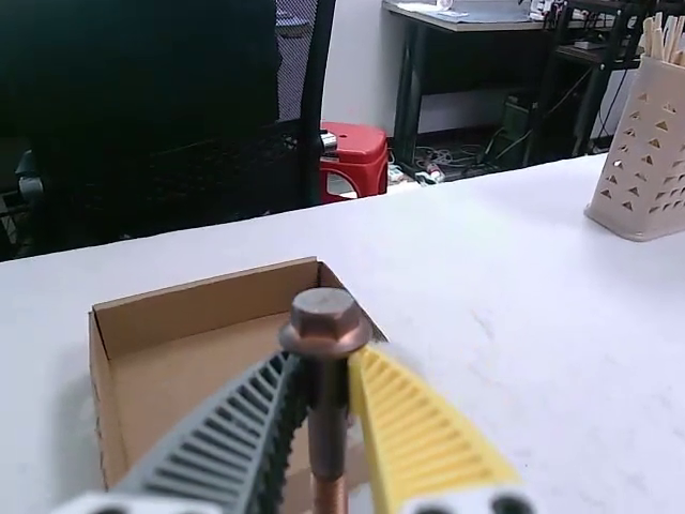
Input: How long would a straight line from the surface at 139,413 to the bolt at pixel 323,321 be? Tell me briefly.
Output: Around 225 millimetres, point to point.
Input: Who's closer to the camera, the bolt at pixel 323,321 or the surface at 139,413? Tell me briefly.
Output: Pretty sure it's the bolt at pixel 323,321.
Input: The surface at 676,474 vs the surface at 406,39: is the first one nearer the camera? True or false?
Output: true
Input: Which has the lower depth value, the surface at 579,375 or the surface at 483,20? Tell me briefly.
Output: The surface at 579,375 is closer.
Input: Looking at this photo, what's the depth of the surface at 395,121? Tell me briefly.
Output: It's roughly 2105 millimetres from the lens.
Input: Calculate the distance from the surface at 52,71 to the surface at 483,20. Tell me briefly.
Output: Estimated: 1435 millimetres.
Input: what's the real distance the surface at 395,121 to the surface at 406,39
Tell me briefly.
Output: Around 327 millimetres, point to point.
